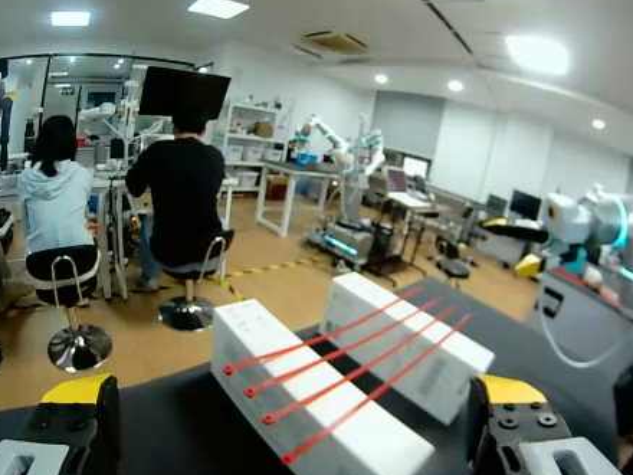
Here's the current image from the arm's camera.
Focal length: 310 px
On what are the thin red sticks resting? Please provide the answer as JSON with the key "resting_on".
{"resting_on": "two white boxes"}

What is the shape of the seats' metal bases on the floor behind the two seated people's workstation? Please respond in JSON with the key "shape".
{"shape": "round"}

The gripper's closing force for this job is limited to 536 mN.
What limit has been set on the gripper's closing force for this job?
536 mN

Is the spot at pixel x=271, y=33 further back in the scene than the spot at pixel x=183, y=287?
Yes.

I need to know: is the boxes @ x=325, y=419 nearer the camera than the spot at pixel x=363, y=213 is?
Yes.

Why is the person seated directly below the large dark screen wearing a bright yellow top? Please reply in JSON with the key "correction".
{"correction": "The top worn by that person is black, not bright yellow."}

